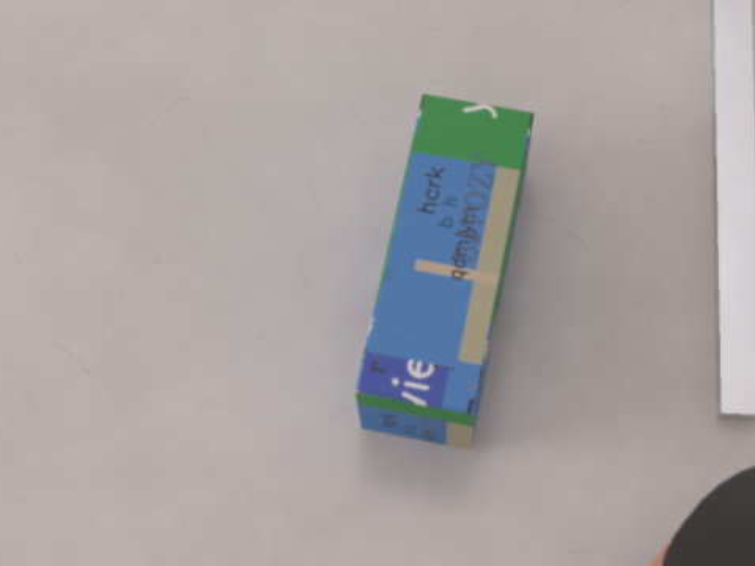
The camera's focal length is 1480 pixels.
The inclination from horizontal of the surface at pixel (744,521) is 60°.
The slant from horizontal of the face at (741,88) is 0°.
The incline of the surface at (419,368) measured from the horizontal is 0°.
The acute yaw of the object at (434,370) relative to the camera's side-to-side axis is 78°.
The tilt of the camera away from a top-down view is 21°.
